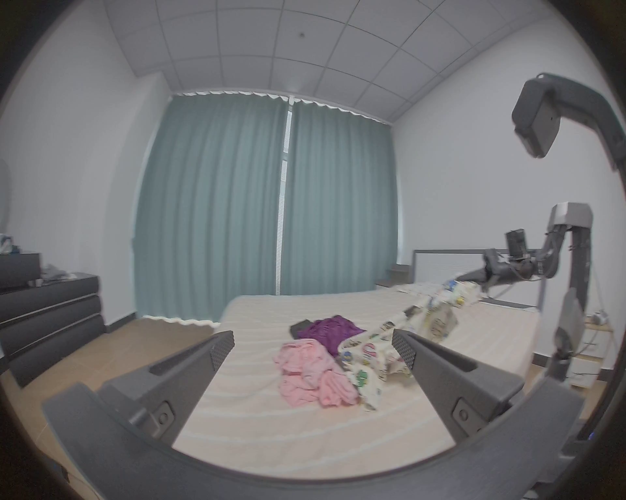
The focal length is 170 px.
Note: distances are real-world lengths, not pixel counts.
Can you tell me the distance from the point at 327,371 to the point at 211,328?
166.1 centimetres

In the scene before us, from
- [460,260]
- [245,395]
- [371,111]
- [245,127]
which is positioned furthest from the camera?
[371,111]

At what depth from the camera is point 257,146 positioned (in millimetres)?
1696

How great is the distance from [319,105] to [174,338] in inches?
128.35

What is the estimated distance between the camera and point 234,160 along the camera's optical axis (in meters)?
1.634

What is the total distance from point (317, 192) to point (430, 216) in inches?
54.00

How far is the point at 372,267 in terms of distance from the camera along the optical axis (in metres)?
2.138

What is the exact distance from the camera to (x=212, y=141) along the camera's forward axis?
1.557 m

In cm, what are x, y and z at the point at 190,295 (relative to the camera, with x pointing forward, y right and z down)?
(152.1, -128.1, 48.5)

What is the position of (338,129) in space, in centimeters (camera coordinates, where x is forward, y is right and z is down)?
(198.6, 36.9, -164.9)

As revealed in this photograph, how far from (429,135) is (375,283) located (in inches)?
80.64

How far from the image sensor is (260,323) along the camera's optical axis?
34.36 inches

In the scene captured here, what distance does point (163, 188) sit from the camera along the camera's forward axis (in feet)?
4.649

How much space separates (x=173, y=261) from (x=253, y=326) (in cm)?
134.8

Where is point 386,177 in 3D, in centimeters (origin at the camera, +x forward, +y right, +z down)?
(217.5, 106.9, -103.1)

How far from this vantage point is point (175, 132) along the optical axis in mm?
1417

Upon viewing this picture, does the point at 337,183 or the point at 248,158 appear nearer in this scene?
the point at 248,158

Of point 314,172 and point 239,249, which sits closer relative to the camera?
point 239,249

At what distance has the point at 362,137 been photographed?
2080 mm

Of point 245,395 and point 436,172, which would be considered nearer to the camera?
point 245,395

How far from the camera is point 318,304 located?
49.47 inches

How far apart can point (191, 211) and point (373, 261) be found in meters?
2.230

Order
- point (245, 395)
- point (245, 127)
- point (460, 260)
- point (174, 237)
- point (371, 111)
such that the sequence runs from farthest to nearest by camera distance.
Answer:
1. point (371, 111)
2. point (245, 127)
3. point (174, 237)
4. point (460, 260)
5. point (245, 395)
